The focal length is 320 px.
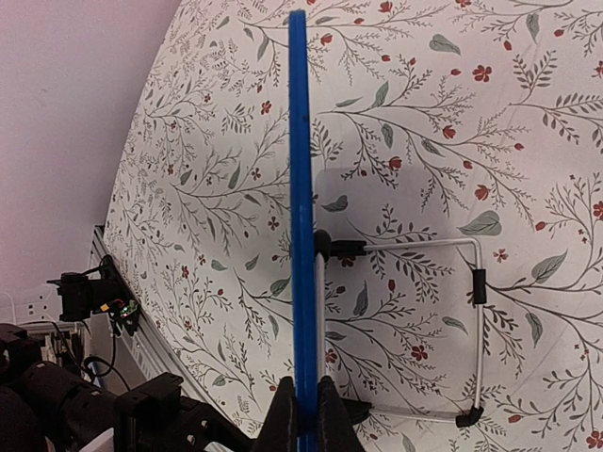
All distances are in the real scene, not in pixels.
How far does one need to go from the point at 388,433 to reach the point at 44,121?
2.553 feet

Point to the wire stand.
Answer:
(475, 283)

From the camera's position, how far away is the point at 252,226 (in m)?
0.355

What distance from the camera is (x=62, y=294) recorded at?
43.8cm

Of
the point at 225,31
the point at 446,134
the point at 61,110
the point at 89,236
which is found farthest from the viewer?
the point at 89,236

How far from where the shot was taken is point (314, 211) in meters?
0.306

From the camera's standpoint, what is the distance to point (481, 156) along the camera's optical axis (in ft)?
0.713

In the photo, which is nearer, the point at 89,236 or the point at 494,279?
the point at 494,279

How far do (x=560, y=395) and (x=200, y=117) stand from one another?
0.522 meters

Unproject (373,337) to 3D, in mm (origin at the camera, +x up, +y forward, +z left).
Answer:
(-98, 263, -61)

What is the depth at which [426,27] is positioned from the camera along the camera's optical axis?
0.243 metres

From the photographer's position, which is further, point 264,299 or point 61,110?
point 61,110

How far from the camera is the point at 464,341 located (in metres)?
0.217

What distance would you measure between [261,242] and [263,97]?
6.69 inches

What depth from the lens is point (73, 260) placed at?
2.234 feet

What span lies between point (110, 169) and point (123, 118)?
125mm

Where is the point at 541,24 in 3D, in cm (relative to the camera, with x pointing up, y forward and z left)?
(16.7, 18.0, -19.9)

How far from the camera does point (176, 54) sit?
505mm
